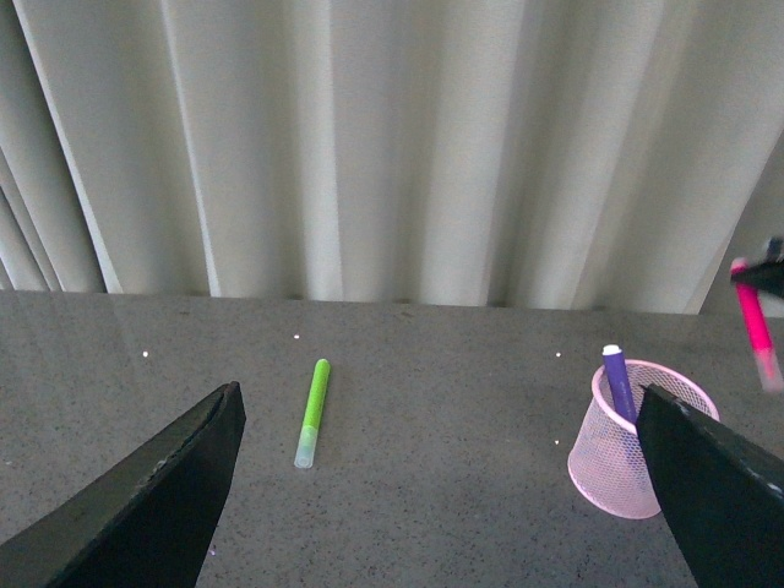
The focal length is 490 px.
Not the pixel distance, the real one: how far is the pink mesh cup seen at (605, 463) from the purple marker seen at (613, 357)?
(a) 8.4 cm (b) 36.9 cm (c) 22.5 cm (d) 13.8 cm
a
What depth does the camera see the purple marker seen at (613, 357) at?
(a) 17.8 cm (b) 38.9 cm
b
